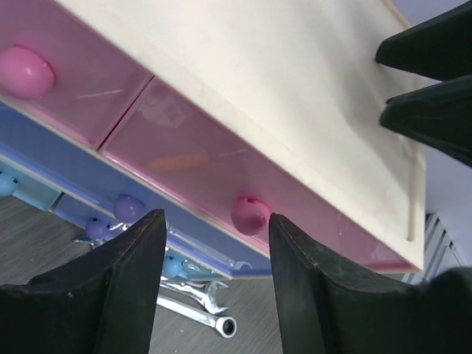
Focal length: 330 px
With 12 o'clock as straight ahead, which is closer to the direction of the knob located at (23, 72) for a viewer at the camera looking where it looks: 3 o'clock or 9 o'clock?
=> 9 o'clock
As the wrist camera sees it, which direction, left or right, brings the gripper toward contact with the knob?
=> left
Which way must the camera pan, right or left, for the pink drawer located at (71, 80) to arrive at the middle of the frame?
=> left
